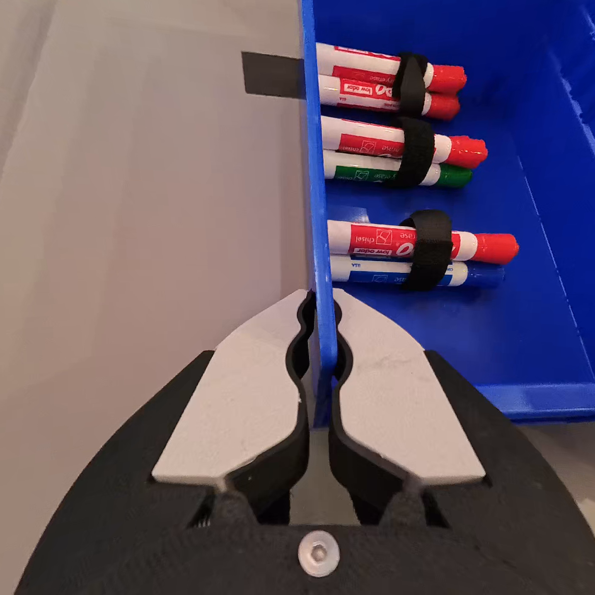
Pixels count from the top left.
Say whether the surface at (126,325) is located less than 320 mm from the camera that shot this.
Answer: yes
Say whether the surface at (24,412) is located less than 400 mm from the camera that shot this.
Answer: yes
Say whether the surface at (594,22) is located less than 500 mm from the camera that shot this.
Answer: yes
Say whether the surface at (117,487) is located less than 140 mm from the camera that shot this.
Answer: yes
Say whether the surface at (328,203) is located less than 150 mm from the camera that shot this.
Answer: no
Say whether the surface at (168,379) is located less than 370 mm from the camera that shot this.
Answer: yes
